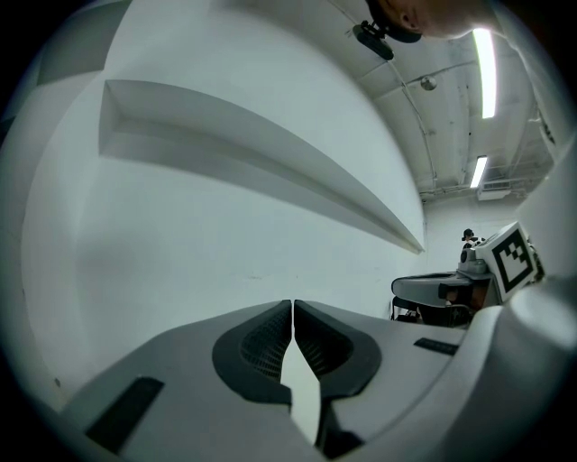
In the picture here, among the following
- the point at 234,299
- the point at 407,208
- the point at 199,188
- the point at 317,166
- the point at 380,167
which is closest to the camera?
the point at 199,188

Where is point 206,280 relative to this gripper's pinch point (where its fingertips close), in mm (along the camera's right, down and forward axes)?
(-248, 82, 230)

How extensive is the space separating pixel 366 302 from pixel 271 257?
2.874ft

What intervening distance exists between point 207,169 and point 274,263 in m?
0.38

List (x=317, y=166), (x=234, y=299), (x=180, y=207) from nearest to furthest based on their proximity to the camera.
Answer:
(x=180, y=207), (x=234, y=299), (x=317, y=166)

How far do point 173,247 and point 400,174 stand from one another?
1.94 meters

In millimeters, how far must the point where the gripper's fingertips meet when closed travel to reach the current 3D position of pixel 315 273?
501

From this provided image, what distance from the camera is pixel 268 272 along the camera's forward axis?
45.6cm

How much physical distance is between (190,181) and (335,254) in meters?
0.68

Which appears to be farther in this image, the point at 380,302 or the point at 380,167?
the point at 380,302

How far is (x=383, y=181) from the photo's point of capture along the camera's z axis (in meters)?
0.78

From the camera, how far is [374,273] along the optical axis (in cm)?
96.8

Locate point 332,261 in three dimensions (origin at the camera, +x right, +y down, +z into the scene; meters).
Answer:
(0.206, 0.144, 0.655)

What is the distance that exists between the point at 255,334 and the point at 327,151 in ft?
1.75

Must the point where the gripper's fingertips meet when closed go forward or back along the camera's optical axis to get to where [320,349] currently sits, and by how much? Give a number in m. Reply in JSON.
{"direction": "back", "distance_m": 0.040}

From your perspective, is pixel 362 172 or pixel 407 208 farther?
pixel 407 208

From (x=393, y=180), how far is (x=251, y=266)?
1.27m

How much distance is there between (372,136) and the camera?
2.604ft

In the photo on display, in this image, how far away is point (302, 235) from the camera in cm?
55.4

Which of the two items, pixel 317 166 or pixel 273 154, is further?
pixel 317 166

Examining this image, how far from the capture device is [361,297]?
83.0 cm

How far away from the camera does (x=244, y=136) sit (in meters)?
0.37

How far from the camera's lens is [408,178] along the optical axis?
1.65 m

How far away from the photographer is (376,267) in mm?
991

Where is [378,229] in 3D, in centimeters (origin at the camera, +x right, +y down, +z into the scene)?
(73.8, -2.3, 103.9)

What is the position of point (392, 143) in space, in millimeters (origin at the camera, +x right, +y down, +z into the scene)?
(1244, -1083, 1265)

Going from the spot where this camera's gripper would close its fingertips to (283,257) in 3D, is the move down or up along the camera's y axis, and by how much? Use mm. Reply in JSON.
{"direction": "down", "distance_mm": 40}
